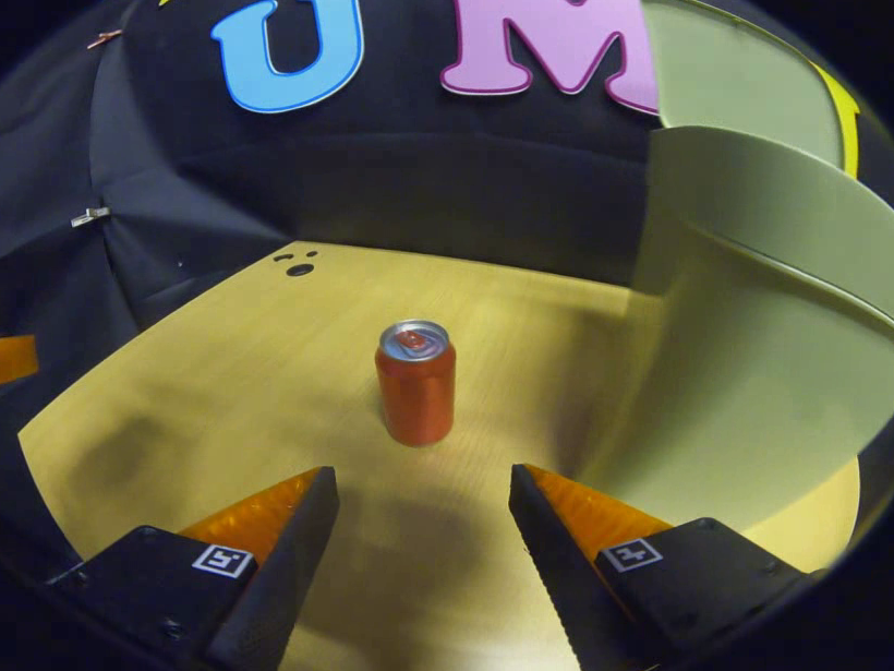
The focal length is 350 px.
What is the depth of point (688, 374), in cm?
10.9
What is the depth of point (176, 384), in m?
0.39
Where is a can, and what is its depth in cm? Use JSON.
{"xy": [414, 358], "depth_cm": 24.6}
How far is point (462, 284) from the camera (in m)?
0.57
